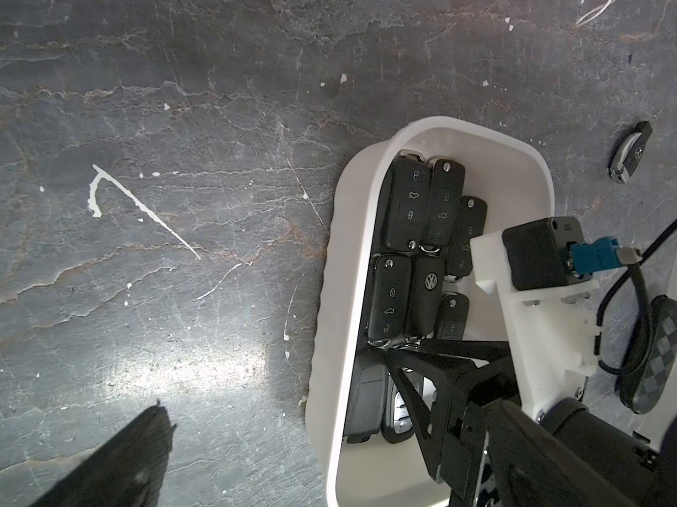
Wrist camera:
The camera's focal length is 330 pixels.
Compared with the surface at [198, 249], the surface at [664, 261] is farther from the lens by 322 mm.
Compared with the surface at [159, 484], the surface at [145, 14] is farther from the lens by 68 mm.
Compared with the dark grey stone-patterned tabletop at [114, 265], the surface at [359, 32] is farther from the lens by 40 mm.
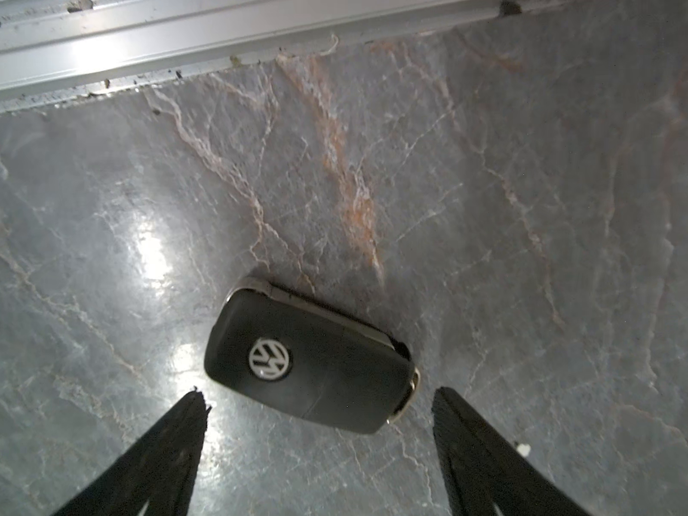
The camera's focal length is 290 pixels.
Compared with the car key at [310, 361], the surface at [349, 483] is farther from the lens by 35 mm.
